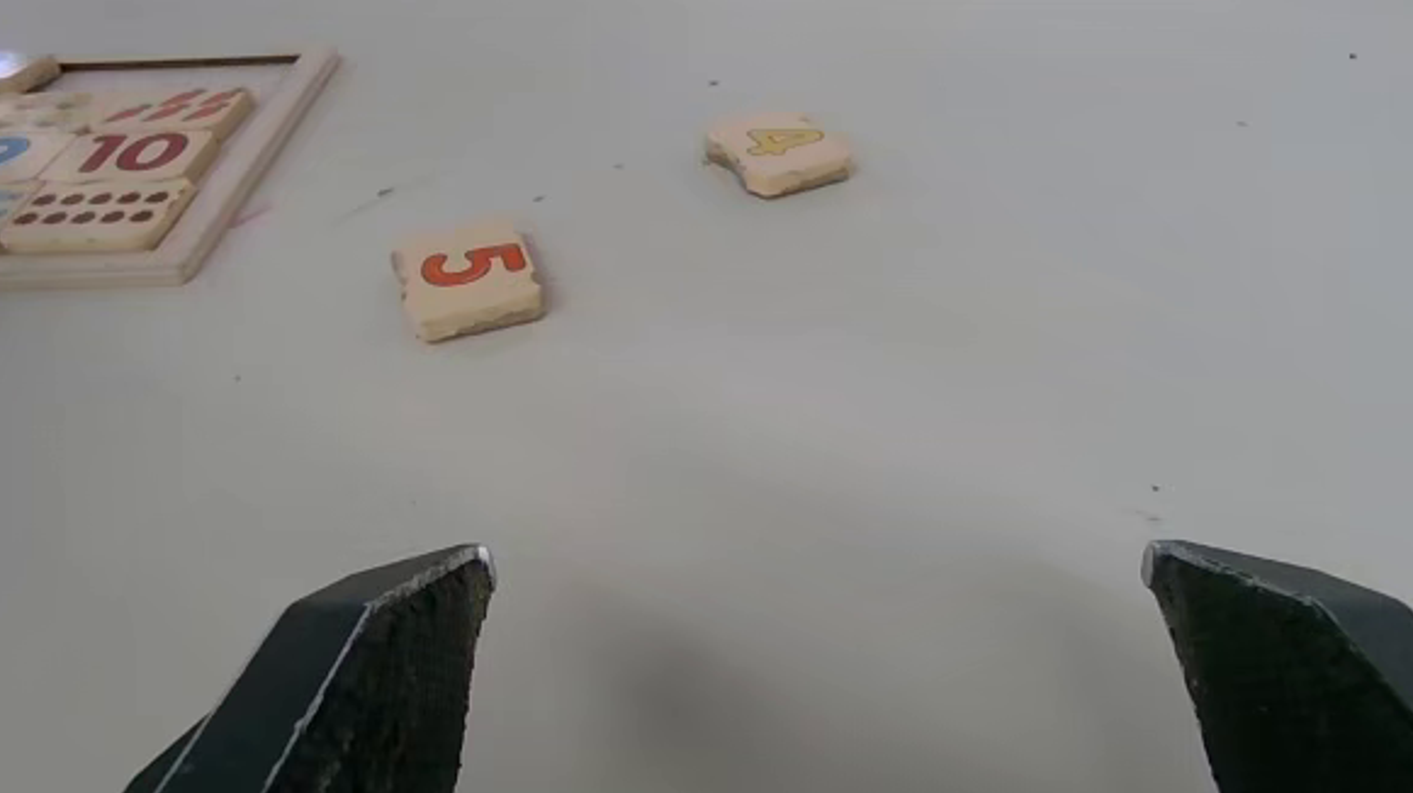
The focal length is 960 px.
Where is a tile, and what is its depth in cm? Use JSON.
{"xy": [470, 278], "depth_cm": 19.0}
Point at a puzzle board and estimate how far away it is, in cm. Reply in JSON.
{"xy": [156, 142], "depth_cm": 23.9}
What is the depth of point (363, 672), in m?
0.07
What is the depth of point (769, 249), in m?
0.20
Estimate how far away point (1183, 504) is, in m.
0.14
